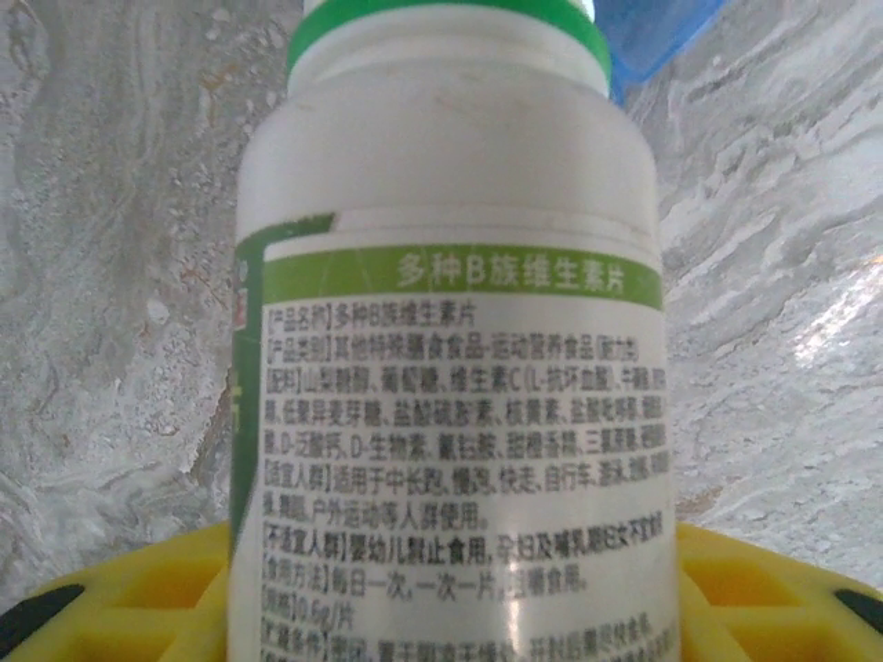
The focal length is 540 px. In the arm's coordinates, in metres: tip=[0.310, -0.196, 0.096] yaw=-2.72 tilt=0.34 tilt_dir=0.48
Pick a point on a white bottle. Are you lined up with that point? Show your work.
White bottle: pixel (451, 497)
Going straight down, the gripper lands at: (545, 336)
Error right in the picture ≈ 0.011 m, ignoring height (the point only appears left of the landing spot because of the viewpoint)
Error up in the picture ≈ 0.039 m, ignoring height (the point only appears below the landing spot because of the viewpoint)
Picture right, in the arm's axes = (cos(yaw), sin(yaw)) = (cos(-2.72), sin(-2.72)) = (-0.912, -0.409)
Picture up, in the arm's axes = (-sin(yaw), cos(yaw)) = (0.409, -0.912)
Move = error right × picture right + error up × picture up = 0.011 × (-0.912, -0.409) + 0.039 × (0.409, -0.912) = (0.006, -0.040) m
Goal = tip + move = (0.310, -0.196) + (0.006, -0.040) = (0.316, -0.236) m
Distance to move = √(0.006² + (-0.040)²) = 0.040 m
Lined up (within 0.02 m)? 0.040 ≥ 0.02, so no
